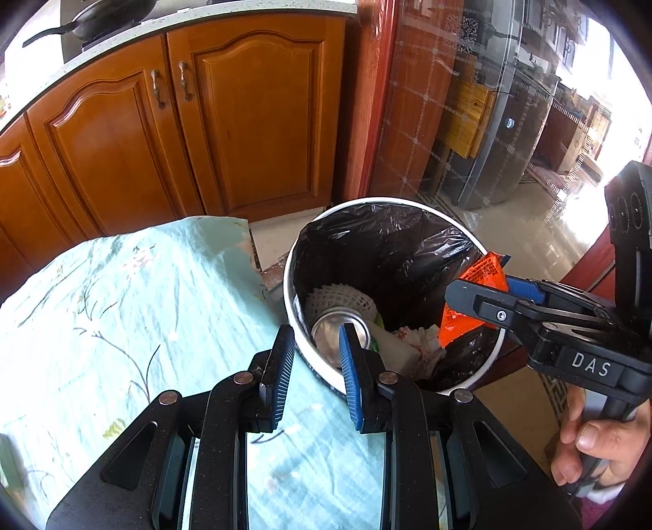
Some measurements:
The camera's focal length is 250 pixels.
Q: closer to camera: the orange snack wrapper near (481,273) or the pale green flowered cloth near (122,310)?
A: orange snack wrapper
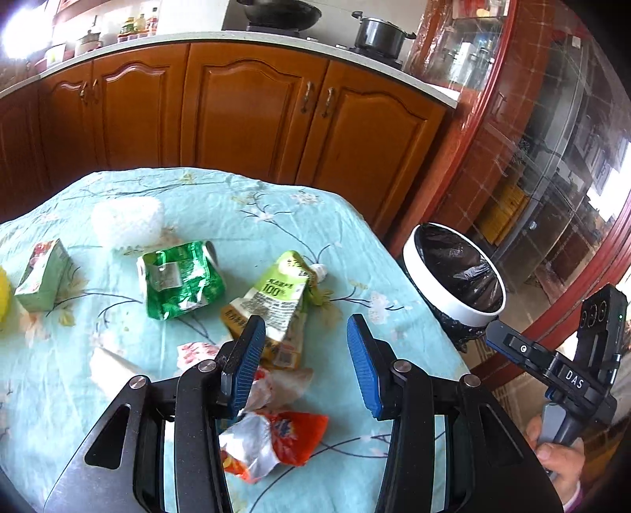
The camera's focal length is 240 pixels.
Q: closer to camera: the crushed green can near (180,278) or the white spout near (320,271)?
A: crushed green can
